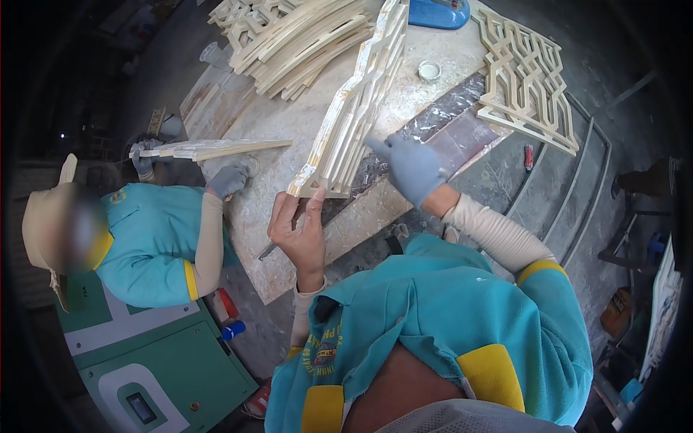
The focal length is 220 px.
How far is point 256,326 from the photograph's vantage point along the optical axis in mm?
1740

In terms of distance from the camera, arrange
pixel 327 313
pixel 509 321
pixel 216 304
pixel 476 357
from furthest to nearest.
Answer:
1. pixel 216 304
2. pixel 327 313
3. pixel 509 321
4. pixel 476 357

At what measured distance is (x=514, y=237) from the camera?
0.270m

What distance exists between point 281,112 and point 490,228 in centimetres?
64.1

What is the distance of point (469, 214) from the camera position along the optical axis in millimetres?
296

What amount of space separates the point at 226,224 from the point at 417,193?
2.129ft

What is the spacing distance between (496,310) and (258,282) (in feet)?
2.193

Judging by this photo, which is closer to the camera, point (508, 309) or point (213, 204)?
point (508, 309)

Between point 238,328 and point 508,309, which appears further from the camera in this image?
point 238,328

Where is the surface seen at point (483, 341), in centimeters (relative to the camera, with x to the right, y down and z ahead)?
(12.0, 11.1, 15.3)

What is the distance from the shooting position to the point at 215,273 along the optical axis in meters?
0.489

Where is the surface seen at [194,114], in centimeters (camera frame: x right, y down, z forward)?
(-69.1, -46.9, 71.0)

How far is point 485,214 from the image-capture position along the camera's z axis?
0.292 m

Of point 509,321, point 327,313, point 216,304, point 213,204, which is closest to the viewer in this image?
point 509,321

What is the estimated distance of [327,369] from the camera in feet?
0.663

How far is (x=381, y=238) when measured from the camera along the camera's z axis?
1.390m

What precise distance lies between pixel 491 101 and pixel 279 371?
677 mm

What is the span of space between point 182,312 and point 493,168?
8.567 feet

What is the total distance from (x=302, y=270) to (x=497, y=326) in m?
0.253

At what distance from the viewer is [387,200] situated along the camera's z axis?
0.527 m

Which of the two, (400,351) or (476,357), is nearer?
(476,357)

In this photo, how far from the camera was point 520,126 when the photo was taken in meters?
0.395

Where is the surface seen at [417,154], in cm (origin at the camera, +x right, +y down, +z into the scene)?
(9.7, -9.7, 30.8)
